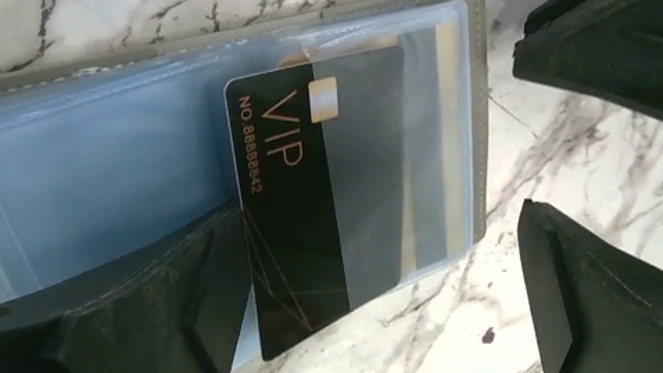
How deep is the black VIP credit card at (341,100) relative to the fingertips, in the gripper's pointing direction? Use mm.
26
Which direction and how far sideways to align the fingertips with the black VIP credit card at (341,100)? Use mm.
left by 13
